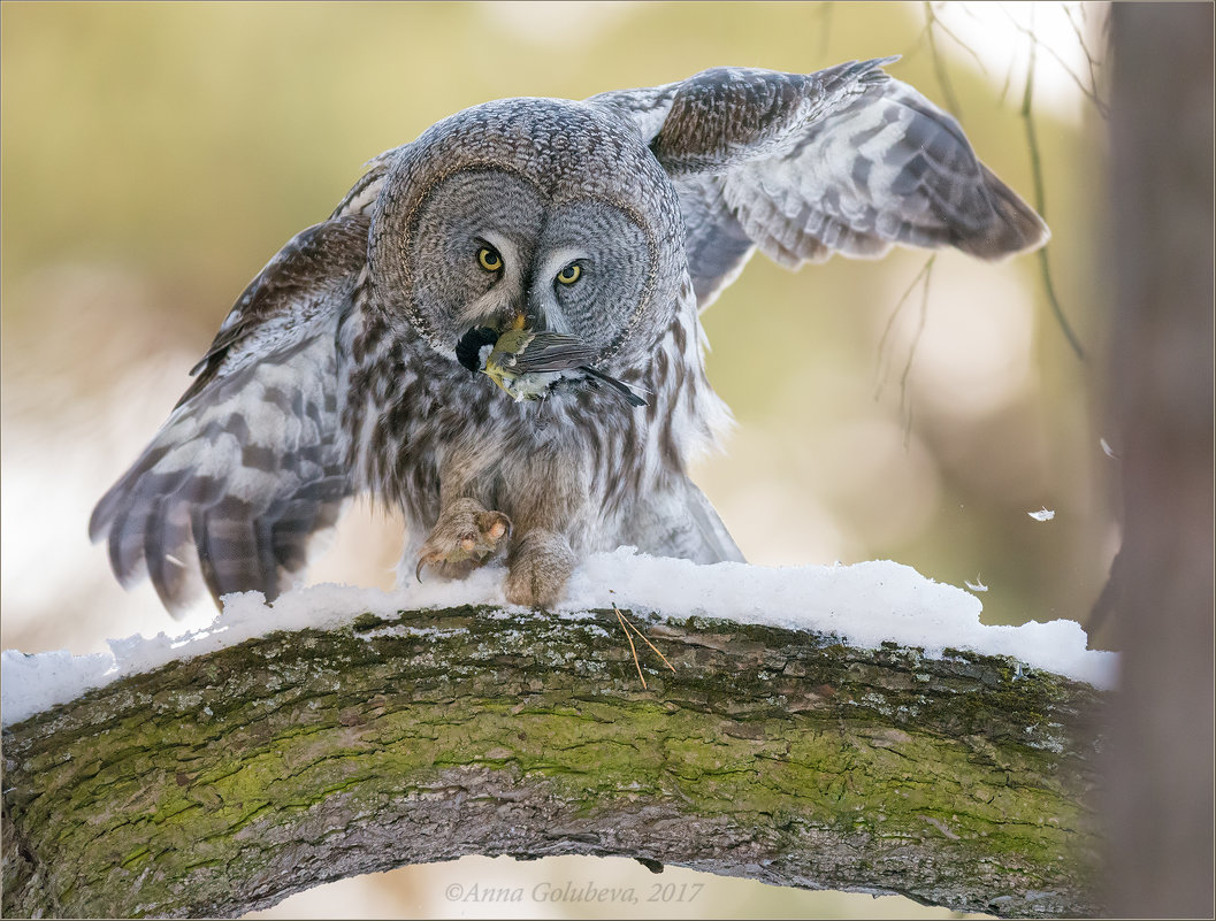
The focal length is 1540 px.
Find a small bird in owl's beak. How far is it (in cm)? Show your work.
Location: (534, 363)
Edge pixels: (456, 344), (643, 400)
Size in pixels = √((643 - 456)² + (400 - 344)²) = 195 px
Real size ≈ 12.0 cm
Distance = focal length × real size / size in pixels = 1540 × 12.0 / 195 = 94.8 cm
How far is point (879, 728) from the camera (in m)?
0.84
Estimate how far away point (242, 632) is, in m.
0.87
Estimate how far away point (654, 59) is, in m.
1.40
